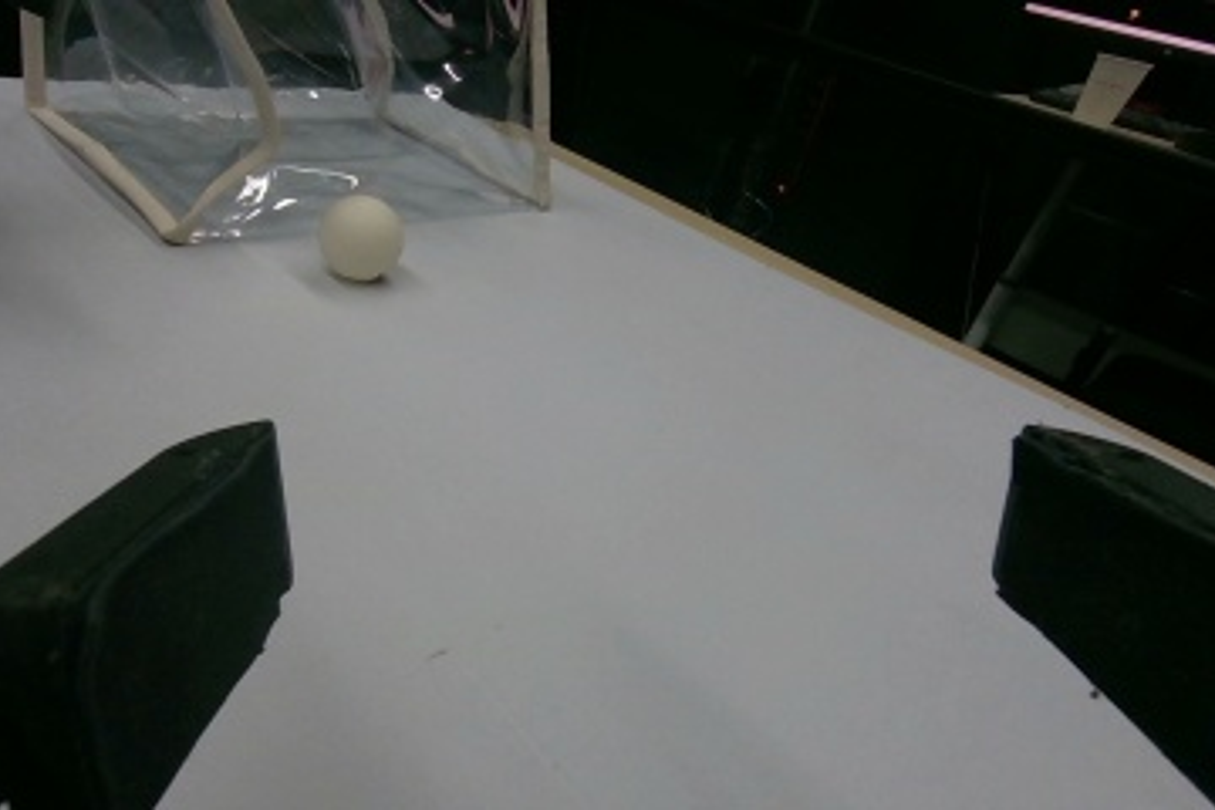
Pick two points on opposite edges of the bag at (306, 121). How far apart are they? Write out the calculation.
Actual size ≈ 30.0 cm
Endpoints: (42, 121), (548, 121)
Size in pixels = 548 - 42 = 506 px
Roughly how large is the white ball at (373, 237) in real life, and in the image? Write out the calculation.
Actual size ≈ 3.8 cm
Endpoints: (318, 237), (403, 237)
Size in pixels = 403 - 318 = 85 px
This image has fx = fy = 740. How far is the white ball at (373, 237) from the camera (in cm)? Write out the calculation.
Depth = focal length × actual size / size in pixels = 740 × 3.8 / 85 = 33.1 cm
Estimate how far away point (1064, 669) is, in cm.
24.2
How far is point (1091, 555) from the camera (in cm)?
7.7
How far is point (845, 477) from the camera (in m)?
0.309
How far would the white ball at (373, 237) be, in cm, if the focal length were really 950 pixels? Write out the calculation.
Depth = focal length × actual size / size in pixels = 950 × 3.8 / 85 = 42.5 cm
